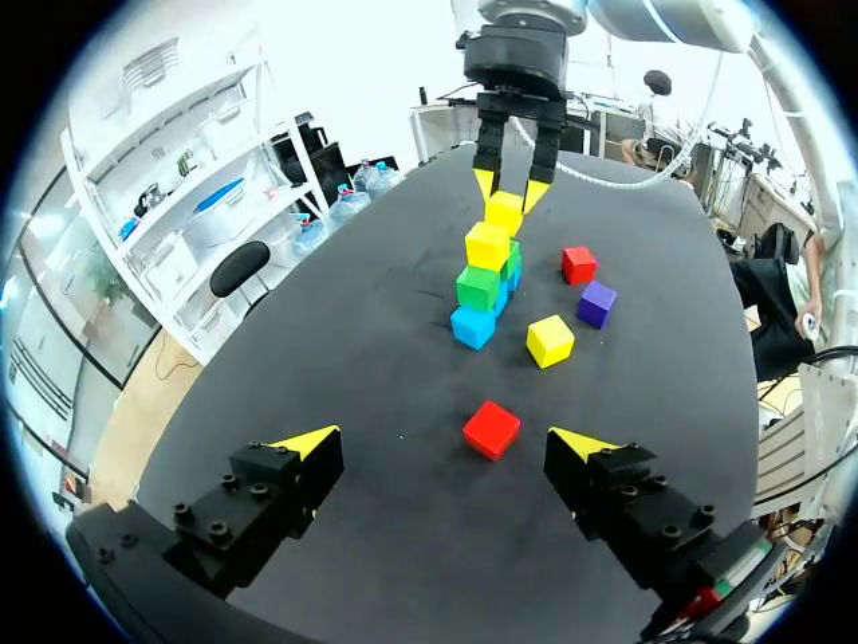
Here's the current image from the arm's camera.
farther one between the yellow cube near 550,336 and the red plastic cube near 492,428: the yellow cube
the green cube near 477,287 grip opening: 3.6 cm
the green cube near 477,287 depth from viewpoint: 23.6 cm
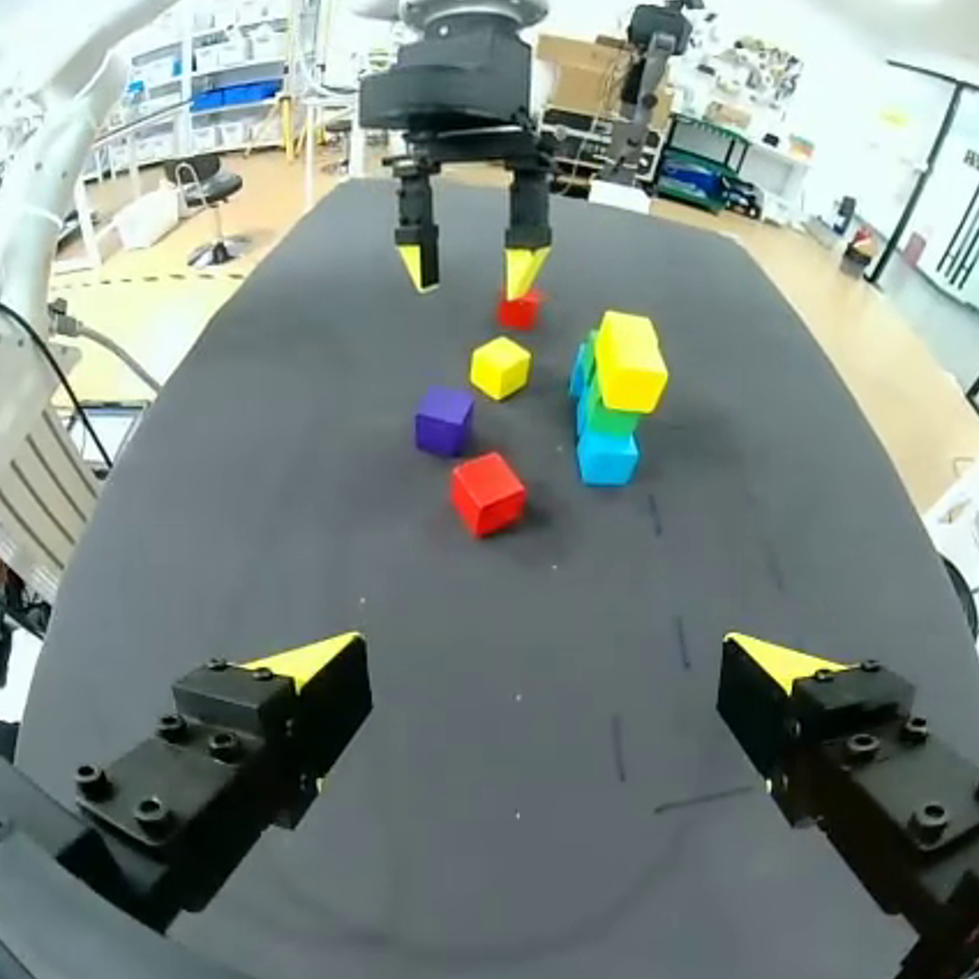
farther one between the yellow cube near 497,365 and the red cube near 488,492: the yellow cube
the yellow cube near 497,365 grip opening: 4.2 cm
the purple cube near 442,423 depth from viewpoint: 28.9 cm
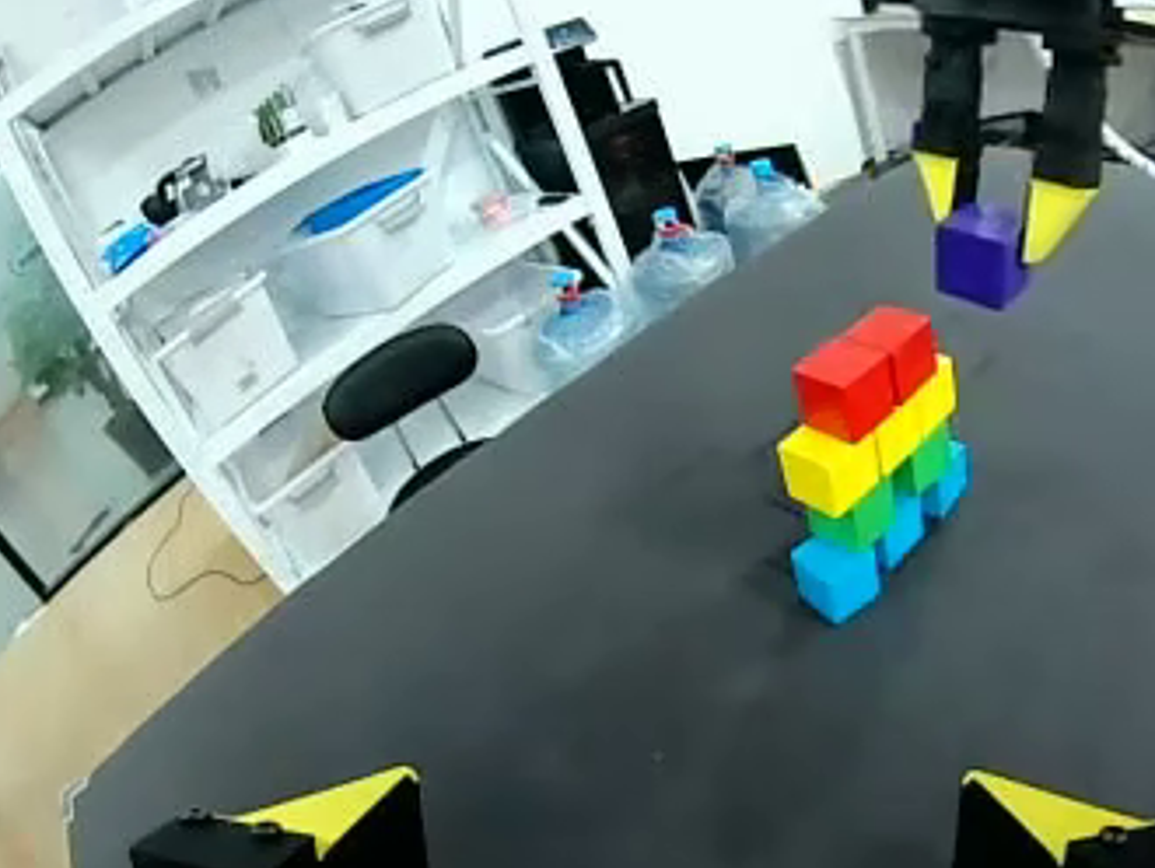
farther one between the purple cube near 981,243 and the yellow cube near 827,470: the yellow cube
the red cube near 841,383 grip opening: 4.3 cm
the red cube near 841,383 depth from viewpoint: 29.1 cm
